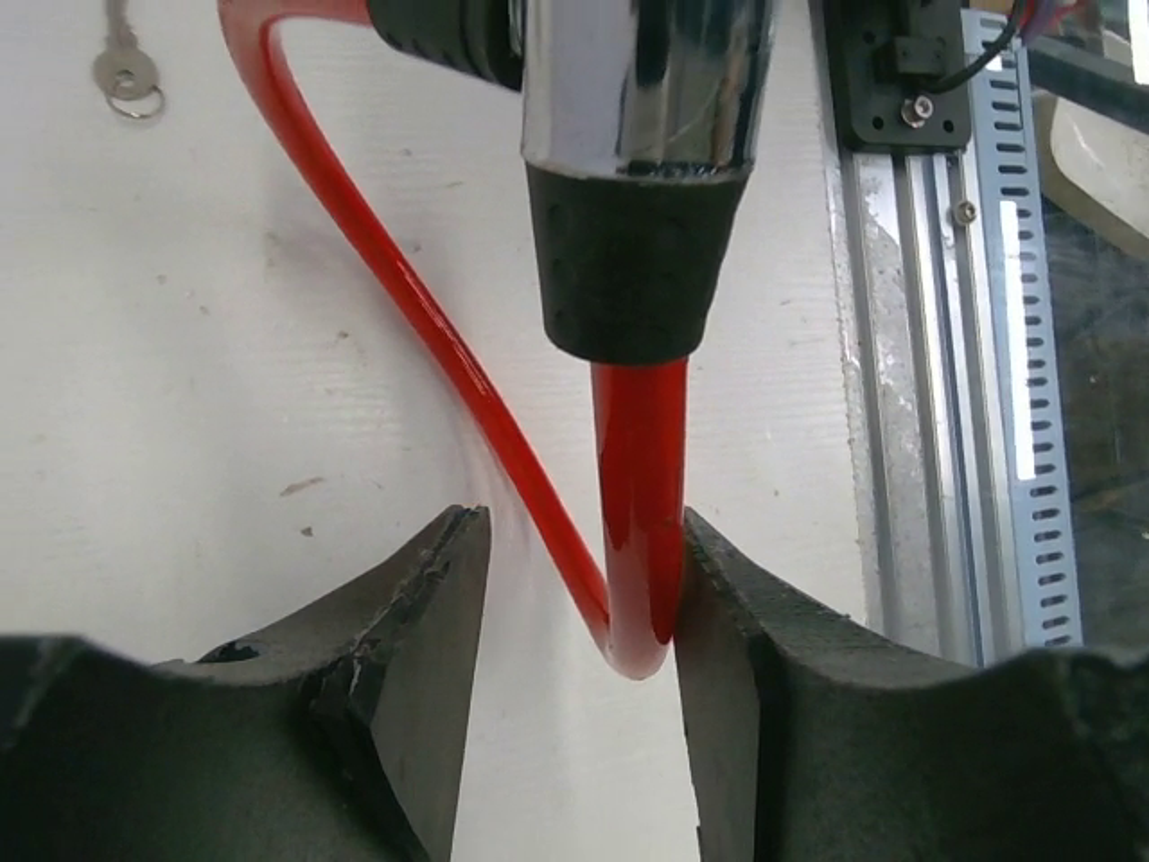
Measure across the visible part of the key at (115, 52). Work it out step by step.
Physical span ≈ 1.6 cm
Opposite edges: (93, 63), (137, 43)
Span in pixels = √((137 − 93)² + (63 − 43)²) = 48 px
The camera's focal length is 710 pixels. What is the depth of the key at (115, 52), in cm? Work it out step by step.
Depth = focal length × physical span / span in pixels = 710 × 1.6 / 48 = 23.7 cm
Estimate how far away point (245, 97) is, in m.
0.252
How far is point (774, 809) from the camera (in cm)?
6.9
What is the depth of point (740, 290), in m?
0.304
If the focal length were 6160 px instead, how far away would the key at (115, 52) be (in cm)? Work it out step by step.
Depth = focal length × physical span / span in pixels = 6160 × 1.6 / 48 = 205.3 cm
